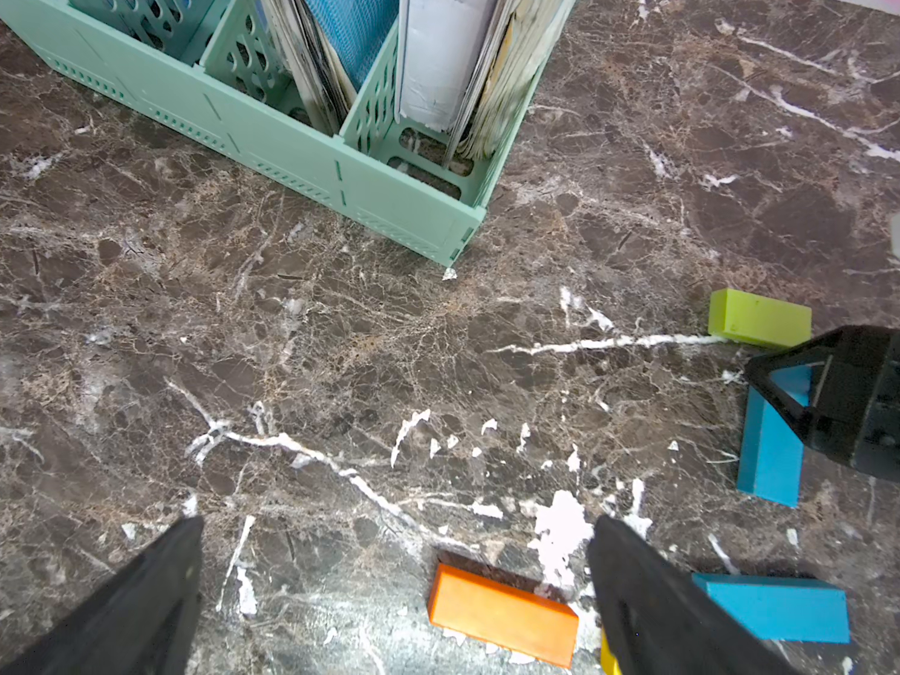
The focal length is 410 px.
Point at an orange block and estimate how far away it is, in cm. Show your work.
Location: (479, 608)
Opposite edges: (432, 592), (576, 639)
Size in the image = sqrt((576 - 432)^2 + (639 - 592)^2) = 151 px
Real size ≈ 9.2 cm
Distance from the camera = focal length * real size / size in the image = 410 * 9.2 / 151 = 25.0 cm
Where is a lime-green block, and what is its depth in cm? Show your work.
Location: (749, 318)
Opposite edges: (754, 344), (765, 297)
Size in the image = sqrt((765 - 754)^2 + (344 - 297)^2) = 48 px
Real size ≈ 3.2 cm
Distance from the camera = focal length * real size / size in the image = 410 * 3.2 / 48 = 27.3 cm
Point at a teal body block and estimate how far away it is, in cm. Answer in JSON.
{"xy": [798, 610], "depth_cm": 25.3}
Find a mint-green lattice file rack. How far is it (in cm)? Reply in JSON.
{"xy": [152, 31], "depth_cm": 27.3}
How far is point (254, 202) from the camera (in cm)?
29.3
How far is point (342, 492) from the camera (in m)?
0.268
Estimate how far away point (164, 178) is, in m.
0.293
